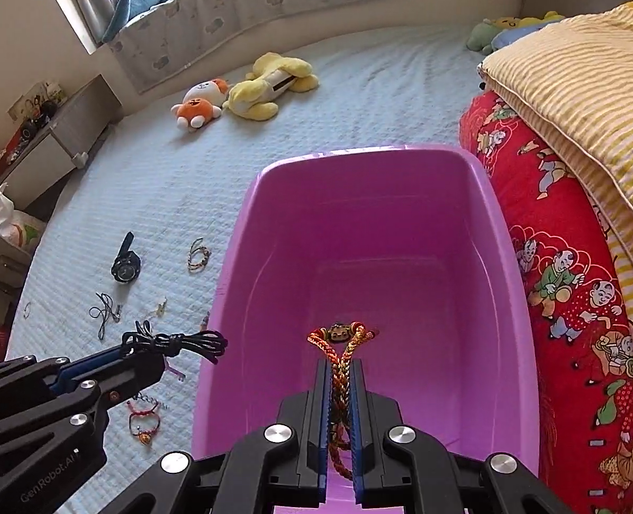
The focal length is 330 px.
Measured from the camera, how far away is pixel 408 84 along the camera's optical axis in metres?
0.733

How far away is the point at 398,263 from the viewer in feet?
1.506

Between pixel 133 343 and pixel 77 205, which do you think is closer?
pixel 133 343

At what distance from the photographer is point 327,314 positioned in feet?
1.455

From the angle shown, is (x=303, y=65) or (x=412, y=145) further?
(x=303, y=65)

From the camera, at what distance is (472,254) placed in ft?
1.032

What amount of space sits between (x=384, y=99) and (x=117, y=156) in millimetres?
902

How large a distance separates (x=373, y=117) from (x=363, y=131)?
5.9cm

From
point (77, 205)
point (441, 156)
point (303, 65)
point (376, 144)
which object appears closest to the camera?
point (441, 156)

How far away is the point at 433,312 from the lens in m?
0.407

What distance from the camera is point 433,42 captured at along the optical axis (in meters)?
0.870

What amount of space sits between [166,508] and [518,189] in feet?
1.185

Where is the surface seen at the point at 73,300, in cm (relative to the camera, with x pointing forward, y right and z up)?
(62.7, -59.7, -8.5)

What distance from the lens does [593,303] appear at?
6.99 inches

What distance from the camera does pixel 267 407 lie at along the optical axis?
1.017 ft

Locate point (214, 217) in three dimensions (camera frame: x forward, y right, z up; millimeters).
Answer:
(620, -202, 80)

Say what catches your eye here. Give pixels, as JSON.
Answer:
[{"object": "braided red-gold bracelet", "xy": [340, 352]}]

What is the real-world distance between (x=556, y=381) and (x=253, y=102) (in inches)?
32.77
